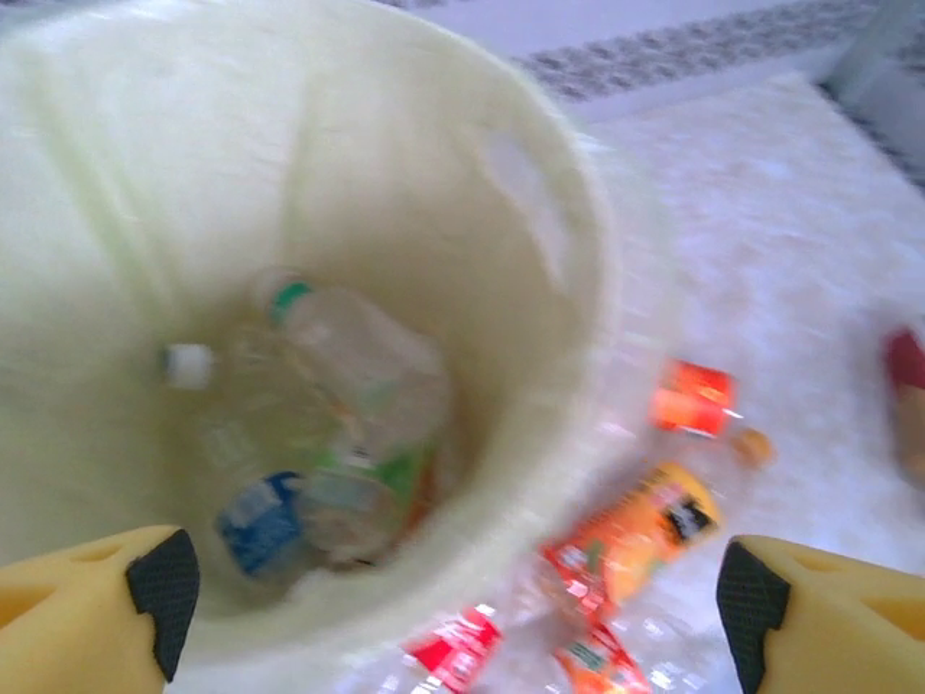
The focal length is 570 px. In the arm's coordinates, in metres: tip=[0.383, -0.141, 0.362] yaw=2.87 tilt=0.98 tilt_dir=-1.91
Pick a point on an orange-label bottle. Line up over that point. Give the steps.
Orange-label bottle: pixel (612, 555)
Going straight down, the gripper lands at: (437, 595)
Error right in the image ≈ 0.131 m
Error up in the image ≈ 0.053 m
Image right, in the arm's axes = (cos(yaw), sin(yaw)) = (cos(2.87), sin(2.87)) = (-0.963, 0.268)
Image up, in the arm's axes = (-sin(yaw), cos(yaw)) = (-0.268, -0.963)
Move = error right × image right + error up × image up = 0.131 × (-0.963, 0.268) + 0.053 × (-0.268, -0.963) = (-0.140, -0.016) m
Target = tip + move = (0.383, -0.141) + (-0.140, -0.016) = (0.243, -0.157) m
Distance to move = √((-0.140)² + (-0.016)²) = 0.141 m
Lined up already (within 0.02 m)? 0.141 ≥ 0.02, so no
